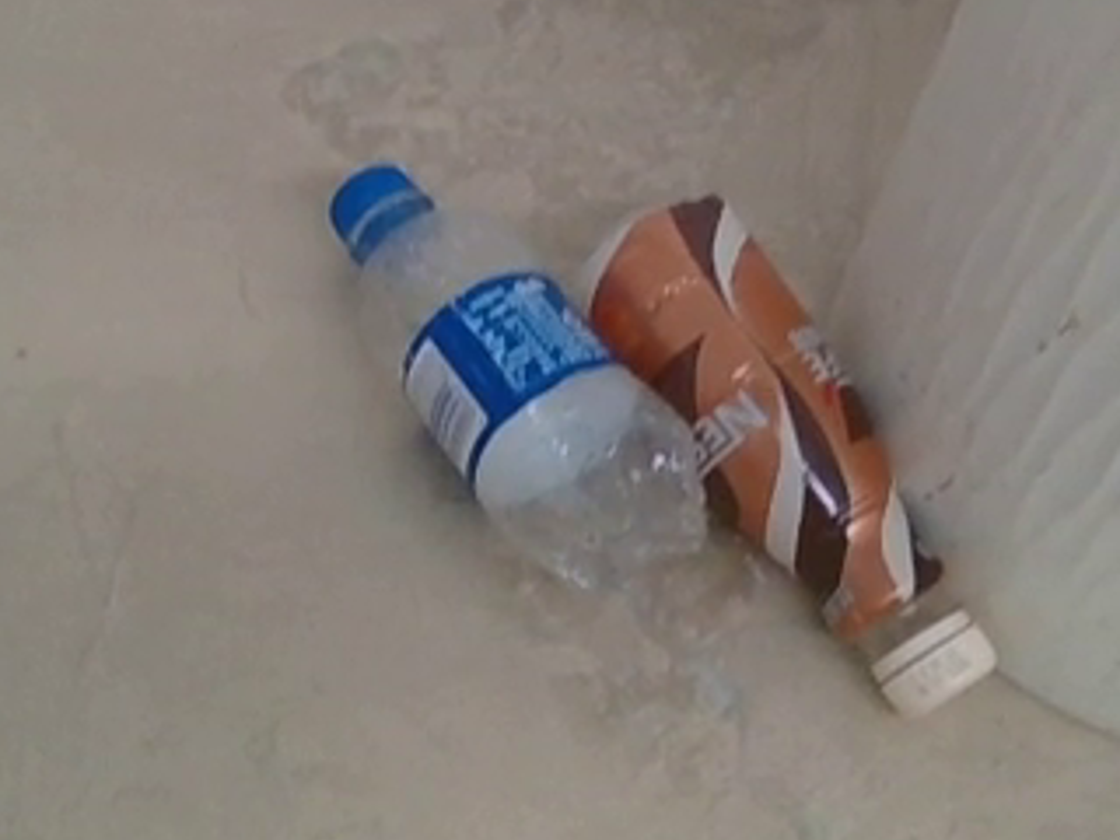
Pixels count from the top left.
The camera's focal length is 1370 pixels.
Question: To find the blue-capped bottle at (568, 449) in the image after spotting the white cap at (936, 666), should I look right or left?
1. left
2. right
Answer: 1.

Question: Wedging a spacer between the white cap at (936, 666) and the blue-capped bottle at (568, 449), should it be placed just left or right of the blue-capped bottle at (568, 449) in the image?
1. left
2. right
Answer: 2.

